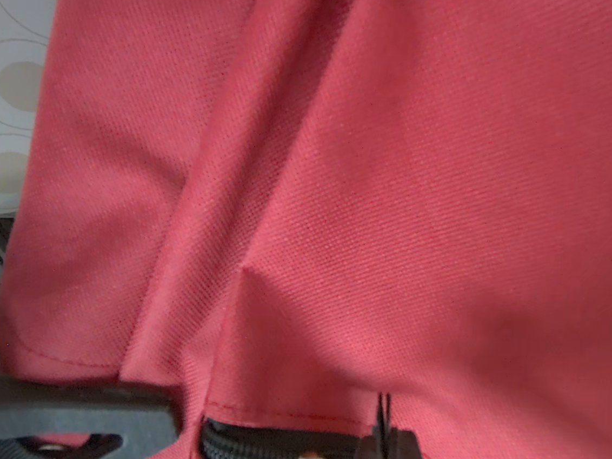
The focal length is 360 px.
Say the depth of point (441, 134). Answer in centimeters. 9.1 cm.
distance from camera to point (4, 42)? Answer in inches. 19.3 in.
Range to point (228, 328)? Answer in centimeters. 11.3 cm.
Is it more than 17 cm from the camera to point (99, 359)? No.
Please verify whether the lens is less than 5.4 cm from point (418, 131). No.
